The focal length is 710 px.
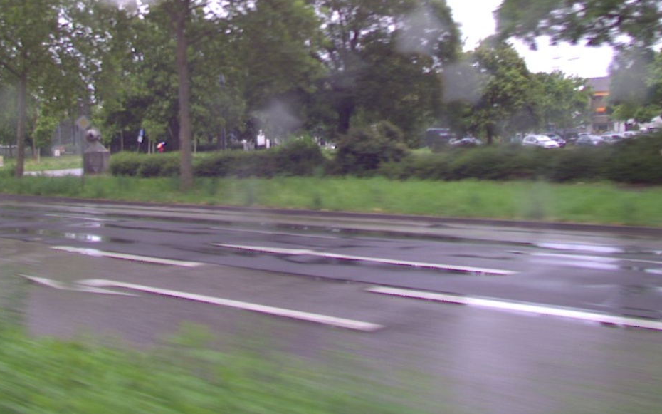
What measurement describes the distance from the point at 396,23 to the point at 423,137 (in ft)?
17.5

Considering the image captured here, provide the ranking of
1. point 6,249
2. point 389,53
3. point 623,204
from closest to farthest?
point 6,249 → point 623,204 → point 389,53

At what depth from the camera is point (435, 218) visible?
50.2 ft

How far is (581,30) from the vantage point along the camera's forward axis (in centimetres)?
2105

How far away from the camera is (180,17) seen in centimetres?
2331

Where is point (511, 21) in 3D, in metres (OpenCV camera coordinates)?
(5.45, -5.49, 22.00)

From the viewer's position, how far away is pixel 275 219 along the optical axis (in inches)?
722

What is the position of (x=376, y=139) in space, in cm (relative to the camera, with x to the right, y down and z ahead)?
(183, -269, 2916)

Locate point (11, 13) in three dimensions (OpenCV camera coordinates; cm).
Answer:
(-1041, -611, 2184)

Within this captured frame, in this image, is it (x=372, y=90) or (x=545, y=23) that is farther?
(x=372, y=90)

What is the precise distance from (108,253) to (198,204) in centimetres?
923

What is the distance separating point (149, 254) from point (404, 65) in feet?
70.1

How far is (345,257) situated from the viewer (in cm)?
1006

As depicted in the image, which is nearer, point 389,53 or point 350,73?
point 350,73

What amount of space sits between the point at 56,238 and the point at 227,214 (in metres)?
5.84

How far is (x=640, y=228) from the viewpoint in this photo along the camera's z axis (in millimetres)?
13142

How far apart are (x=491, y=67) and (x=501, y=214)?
46.0 m

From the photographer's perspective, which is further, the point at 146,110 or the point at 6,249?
the point at 146,110

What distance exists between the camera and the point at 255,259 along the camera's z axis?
9793 mm

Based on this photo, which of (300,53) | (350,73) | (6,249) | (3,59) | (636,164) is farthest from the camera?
(3,59)

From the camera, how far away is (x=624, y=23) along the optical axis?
2706cm

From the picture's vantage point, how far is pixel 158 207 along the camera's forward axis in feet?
67.7

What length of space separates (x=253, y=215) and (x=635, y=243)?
876 cm
